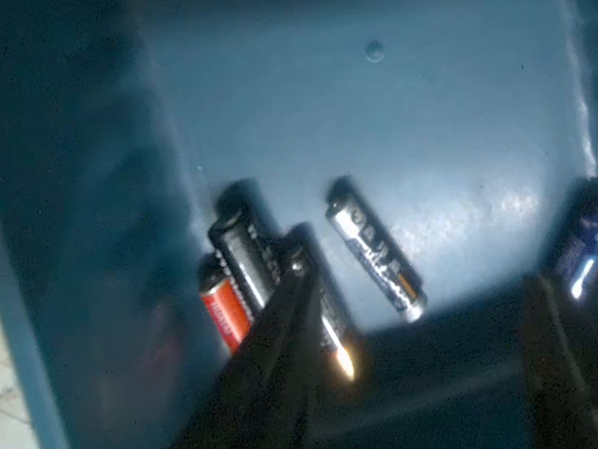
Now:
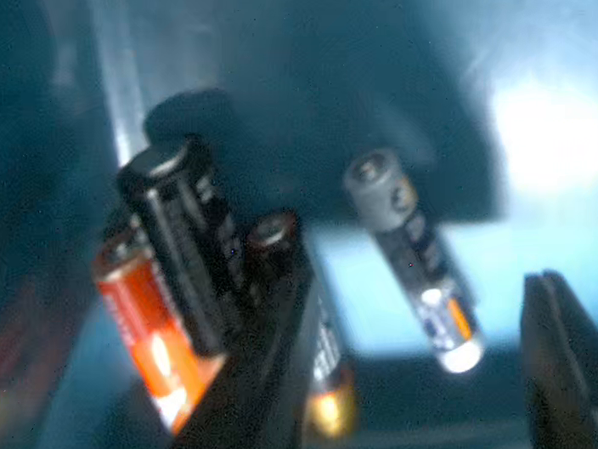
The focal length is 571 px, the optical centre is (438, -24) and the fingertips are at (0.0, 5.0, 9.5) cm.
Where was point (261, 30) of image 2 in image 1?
[263, 136]
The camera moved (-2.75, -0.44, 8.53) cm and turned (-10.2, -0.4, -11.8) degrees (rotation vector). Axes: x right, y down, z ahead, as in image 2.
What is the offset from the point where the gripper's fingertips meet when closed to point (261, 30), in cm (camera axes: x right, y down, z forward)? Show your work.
Match in image 1: (263, 136)
Lens distortion: small, but non-square pixels can throw off triangulation
Estimated depth ≈ 9.1 cm
Right of the camera = (x - centre x) · depth / focal length = (261 - 438) · 9.1 / 571 = -2.8 cm
Down from the camera = (y - centre y) · depth / focal length = (30 - (-24)) · 9.1 / 571 = 0.9 cm
Offset = (right, down, depth) - fingertips = (-2.8, 0.9, 9.1) - (0.0, 5.0, 9.5) = (-2.8, -4.1, -0.4) cm
Would closing now pinch that exact spot? no
